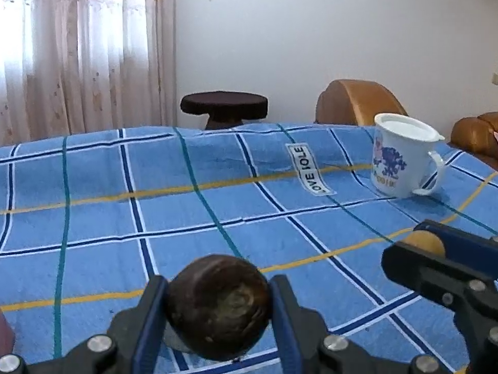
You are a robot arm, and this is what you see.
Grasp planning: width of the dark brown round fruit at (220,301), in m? My estimate is 0.037 m.
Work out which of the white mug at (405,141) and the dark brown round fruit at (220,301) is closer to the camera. Should be the dark brown round fruit.
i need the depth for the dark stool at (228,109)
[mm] 1963 mm, roughly.
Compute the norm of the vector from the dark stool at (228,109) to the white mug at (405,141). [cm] About 171.9 cm.
